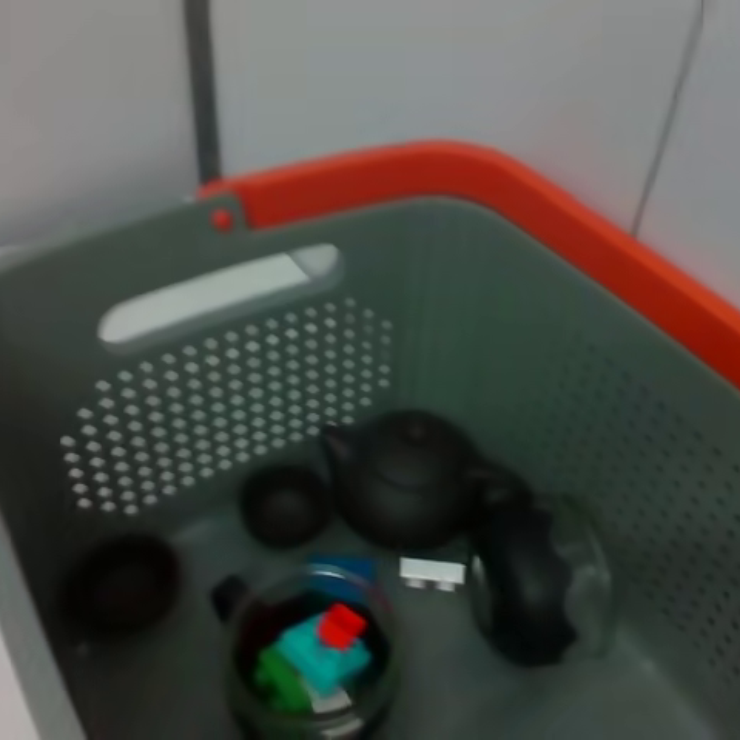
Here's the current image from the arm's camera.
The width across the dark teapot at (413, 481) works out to 8 cm.
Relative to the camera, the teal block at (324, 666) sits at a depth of 40 cm.
